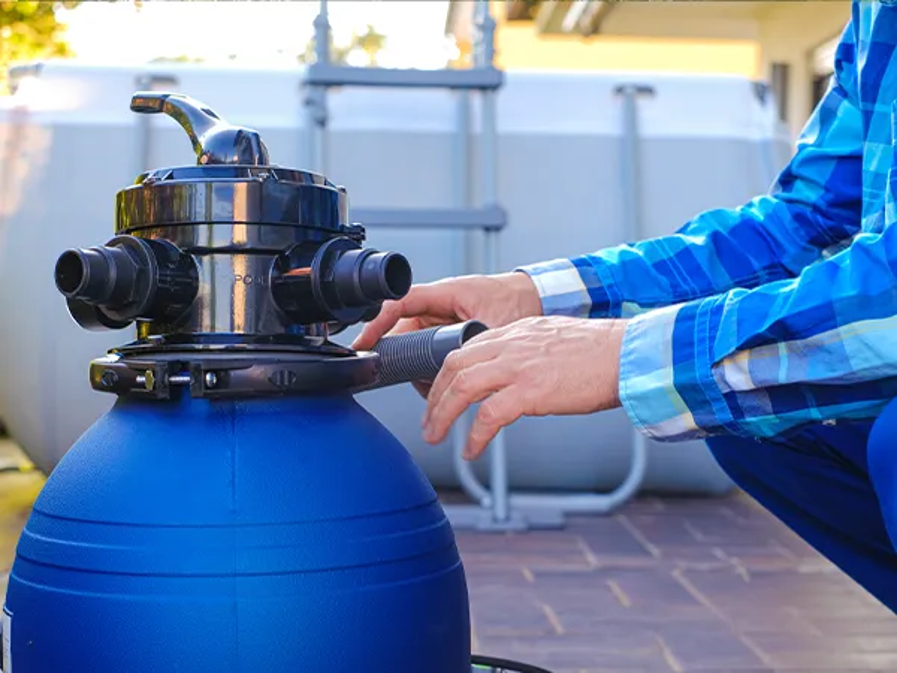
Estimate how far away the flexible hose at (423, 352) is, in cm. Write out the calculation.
Endpoints: (373, 349), (487, 329)
Real size ≈ 10.7 cm
Size in pixels = √((487 − 373)² + (349 − 329)²) = 116 px
Focal length ≈ 1170 px
Depth = focal length × real size ÷ size in pixels = 1170 × 10.7 ÷ 116 = 107.9 cm
